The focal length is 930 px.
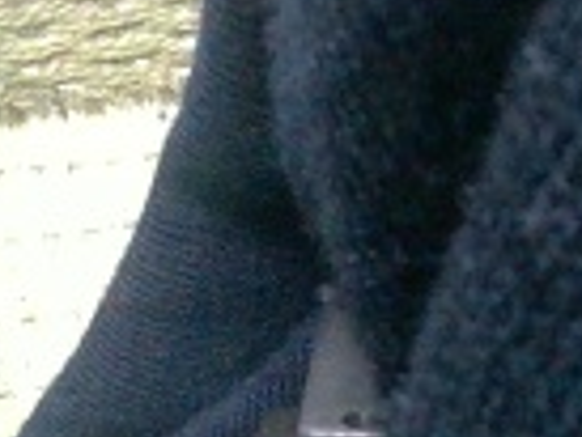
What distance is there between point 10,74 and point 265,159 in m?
0.240

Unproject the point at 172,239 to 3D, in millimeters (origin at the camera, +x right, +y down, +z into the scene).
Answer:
(-13, 3, 109)

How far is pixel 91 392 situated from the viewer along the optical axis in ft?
0.393

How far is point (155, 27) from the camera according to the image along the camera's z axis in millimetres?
314

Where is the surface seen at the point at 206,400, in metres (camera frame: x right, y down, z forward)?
(-0.010, 0.023, 0.117)

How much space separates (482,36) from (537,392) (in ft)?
0.085

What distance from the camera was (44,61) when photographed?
0.319m

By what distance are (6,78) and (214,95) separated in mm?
238

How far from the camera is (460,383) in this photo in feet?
0.194

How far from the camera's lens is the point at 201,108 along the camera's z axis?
0.340ft

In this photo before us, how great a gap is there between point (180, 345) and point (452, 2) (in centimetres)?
6.4

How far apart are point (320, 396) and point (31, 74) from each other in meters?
0.257

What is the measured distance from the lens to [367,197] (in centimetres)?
7.6

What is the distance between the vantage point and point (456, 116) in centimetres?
6.9

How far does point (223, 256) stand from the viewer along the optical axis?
10.9cm

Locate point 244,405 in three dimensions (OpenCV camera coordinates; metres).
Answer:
(-0.005, 0.023, 0.112)

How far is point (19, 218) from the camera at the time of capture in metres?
0.300
